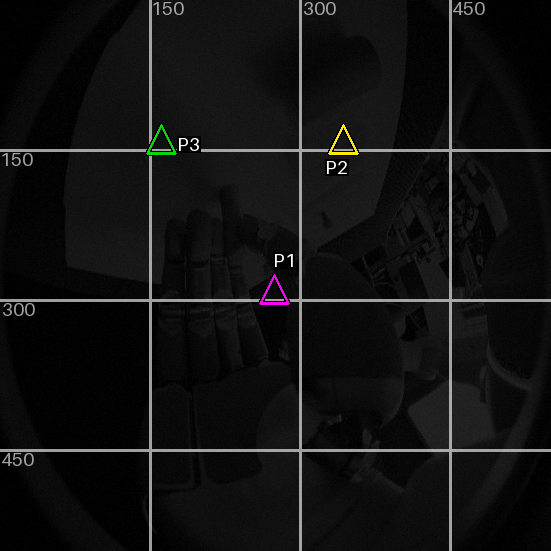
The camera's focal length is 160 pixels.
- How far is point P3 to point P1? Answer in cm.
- 50.4 centimeters
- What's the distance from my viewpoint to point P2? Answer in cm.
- 11.0 centimeters
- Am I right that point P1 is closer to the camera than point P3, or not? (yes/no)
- no
